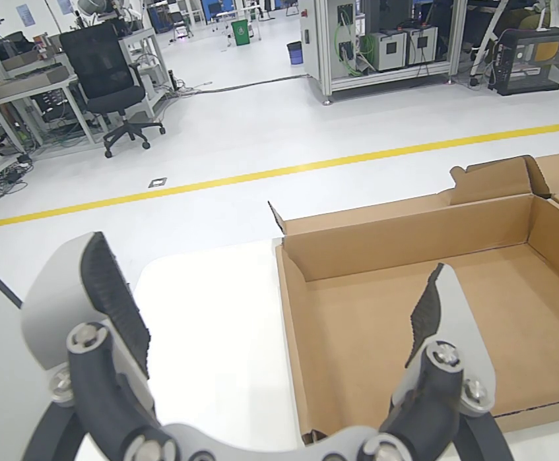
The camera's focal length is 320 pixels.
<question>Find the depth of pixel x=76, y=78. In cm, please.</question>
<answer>284</answer>
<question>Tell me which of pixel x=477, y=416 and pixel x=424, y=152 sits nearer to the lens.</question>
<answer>pixel x=477, y=416</answer>
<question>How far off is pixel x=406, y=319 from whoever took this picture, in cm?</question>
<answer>34</answer>
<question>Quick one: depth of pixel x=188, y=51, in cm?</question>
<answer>574</answer>
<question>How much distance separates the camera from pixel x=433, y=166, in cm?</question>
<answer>193</answer>
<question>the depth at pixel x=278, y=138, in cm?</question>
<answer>258</answer>
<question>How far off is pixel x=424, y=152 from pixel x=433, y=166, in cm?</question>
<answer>18</answer>
